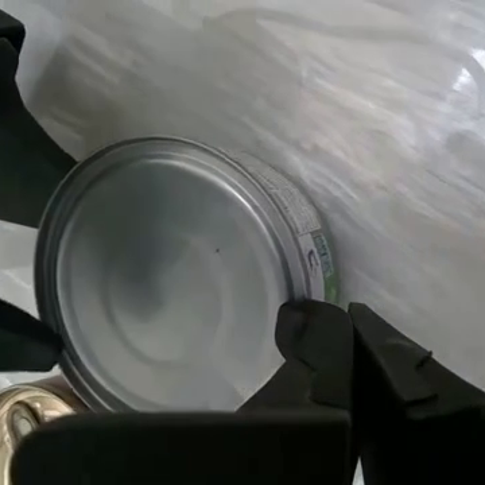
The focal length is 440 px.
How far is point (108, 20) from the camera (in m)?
0.160
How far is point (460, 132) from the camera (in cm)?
11.3
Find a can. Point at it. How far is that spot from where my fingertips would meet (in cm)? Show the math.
Where the fingertips would meet: at (348, 319), depth ≈ 10.9 cm
Can: at (183, 243), depth ≈ 11.4 cm
Ahead = object depth − fingertip depth = 11.4 − 10.9 = 0.5 cm
Right of the fingertips ≈ -4.3 cm
Down from the fingertips ≈ -1.9 cm
Straight-line distance = √(ahead² + right² + down²) = √(0.5² + (-4.3)² + (-1.9)²) = 4.7 cm
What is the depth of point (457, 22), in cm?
11.0
